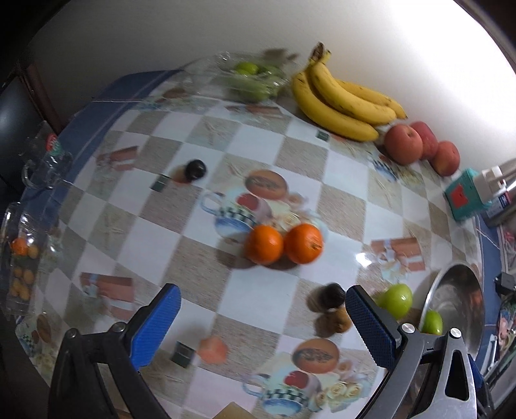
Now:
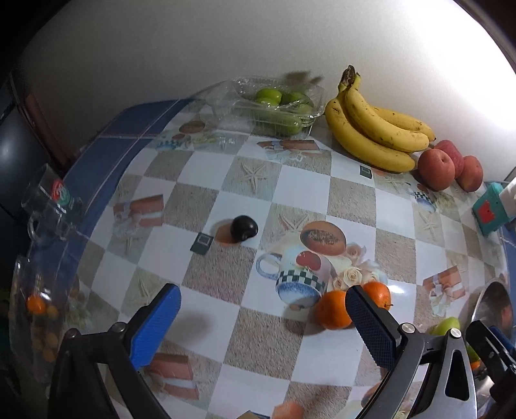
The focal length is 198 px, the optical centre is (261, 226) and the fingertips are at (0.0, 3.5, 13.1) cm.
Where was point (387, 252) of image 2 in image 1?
[331, 206]
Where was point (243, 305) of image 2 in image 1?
[183, 234]
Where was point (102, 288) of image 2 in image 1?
[76, 223]
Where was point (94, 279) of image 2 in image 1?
[71, 217]
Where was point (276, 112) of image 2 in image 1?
[245, 80]
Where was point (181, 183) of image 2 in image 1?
[154, 136]
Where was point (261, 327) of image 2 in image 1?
[195, 255]
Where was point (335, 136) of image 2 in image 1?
[298, 104]
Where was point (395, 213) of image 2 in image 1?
[347, 174]
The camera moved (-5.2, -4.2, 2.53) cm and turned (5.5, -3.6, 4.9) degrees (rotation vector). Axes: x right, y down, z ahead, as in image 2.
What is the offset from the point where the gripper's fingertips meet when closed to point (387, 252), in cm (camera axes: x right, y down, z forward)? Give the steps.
Match in image 1: (331, 206)
Lens distortion: too large to triangulate
Depth ≈ 20.0 cm
Right of the camera ≈ 15.0 cm
Down from the camera ≈ 3.0 cm
Offset = (right, down, depth) − fingertips = (15.0, 3.0, 20.0) − (0.0, 3.5, 13.1) = (15.0, -0.5, 6.9) cm
Is that point where the fingertips would close? no
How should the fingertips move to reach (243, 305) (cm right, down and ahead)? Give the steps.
Match in image 1: (183, 234)
Lens distortion: too large to triangulate
Depth ≈ 18.2 cm
Right of the camera ≈ -1.7 cm
Down from the camera ≈ 7.6 cm
Offset = (right, down, depth) − fingertips = (-1.7, 7.6, 18.2) − (0.0, 3.5, 13.1) = (-1.7, 4.1, 5.1) cm
Is that point where the fingertips would close? no
